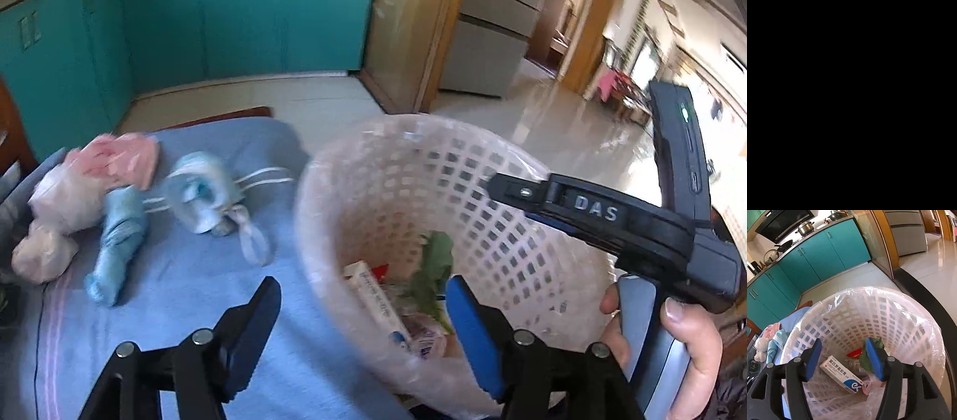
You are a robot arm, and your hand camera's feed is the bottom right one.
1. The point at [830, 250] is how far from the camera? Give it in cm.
Roughly 115.2 cm
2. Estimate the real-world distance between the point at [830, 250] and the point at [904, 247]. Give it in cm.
Roughly 108.7 cm
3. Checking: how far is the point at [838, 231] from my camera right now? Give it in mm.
Roughly 964 mm
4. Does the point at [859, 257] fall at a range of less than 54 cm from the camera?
No
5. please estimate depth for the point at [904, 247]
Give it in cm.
Roughly 104.0 cm
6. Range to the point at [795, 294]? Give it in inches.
Roughly 53.7 in
